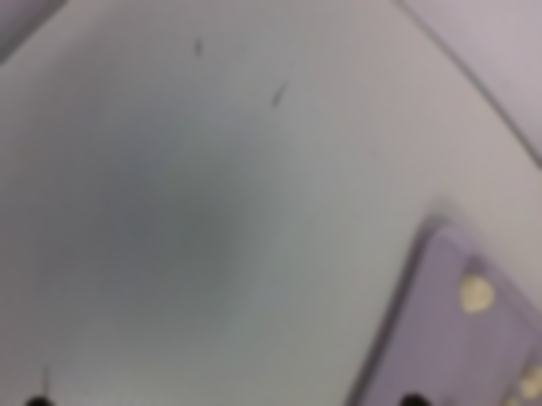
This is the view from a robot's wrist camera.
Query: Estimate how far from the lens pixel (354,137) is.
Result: Approximately 280 mm.
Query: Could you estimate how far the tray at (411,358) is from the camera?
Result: About 259 mm.
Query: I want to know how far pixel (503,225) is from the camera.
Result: That's 346 mm.
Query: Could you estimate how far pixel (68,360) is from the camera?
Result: Estimated at 170 mm.
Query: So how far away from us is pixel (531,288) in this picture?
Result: The depth is 353 mm.
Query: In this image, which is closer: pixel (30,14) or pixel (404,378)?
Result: Looks like pixel (30,14).
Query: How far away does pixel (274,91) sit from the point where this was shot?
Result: It's about 259 mm away.
